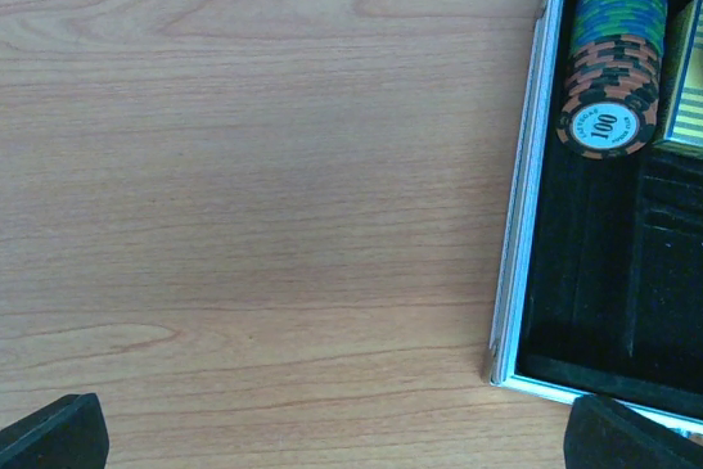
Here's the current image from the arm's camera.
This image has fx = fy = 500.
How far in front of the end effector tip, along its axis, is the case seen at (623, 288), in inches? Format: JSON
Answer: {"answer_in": 4.7}
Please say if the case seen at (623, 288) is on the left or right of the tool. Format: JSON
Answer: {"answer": "right"}
